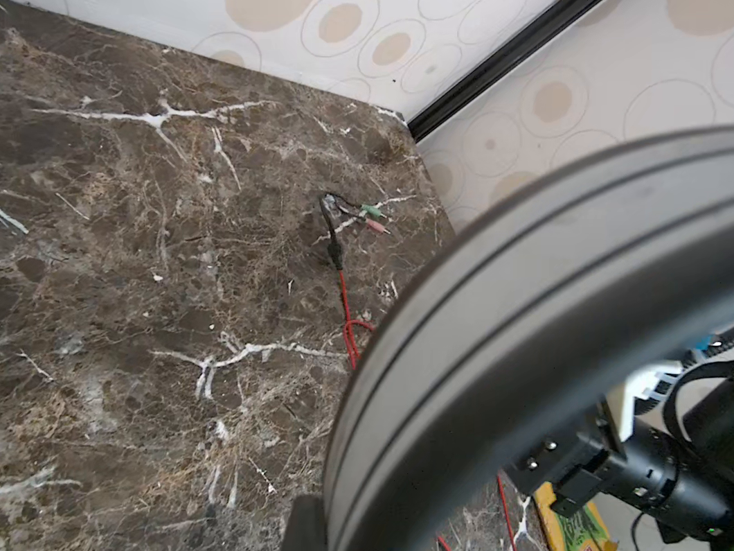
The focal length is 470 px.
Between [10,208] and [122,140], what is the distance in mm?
112

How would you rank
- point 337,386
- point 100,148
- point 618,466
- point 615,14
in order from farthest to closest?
1. point 615,14
2. point 337,386
3. point 100,148
4. point 618,466

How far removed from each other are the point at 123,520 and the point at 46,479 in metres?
0.052

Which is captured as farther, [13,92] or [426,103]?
[426,103]

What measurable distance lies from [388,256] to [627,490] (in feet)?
1.148

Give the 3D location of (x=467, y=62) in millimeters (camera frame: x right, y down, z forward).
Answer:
(164, -330, 766)

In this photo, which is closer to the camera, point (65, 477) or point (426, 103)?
point (65, 477)

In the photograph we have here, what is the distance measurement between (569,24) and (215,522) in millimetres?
768

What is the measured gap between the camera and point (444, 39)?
2.254 ft

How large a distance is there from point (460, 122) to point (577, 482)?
65.0 centimetres

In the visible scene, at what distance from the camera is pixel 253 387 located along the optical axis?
15.27 inches

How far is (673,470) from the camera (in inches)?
13.54

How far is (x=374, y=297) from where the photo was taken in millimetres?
559

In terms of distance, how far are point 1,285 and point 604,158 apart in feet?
1.111

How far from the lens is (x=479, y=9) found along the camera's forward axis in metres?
0.651

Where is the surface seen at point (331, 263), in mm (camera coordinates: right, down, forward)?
(-42, -13, 524)

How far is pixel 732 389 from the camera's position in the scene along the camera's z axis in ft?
1.090

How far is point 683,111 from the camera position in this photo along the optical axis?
658 millimetres

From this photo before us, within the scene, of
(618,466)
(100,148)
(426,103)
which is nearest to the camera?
(618,466)

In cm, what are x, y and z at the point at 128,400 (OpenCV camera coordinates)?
(-16.4, 7.9, 31.2)

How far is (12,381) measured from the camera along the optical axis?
0.872ft

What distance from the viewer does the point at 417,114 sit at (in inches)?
33.87
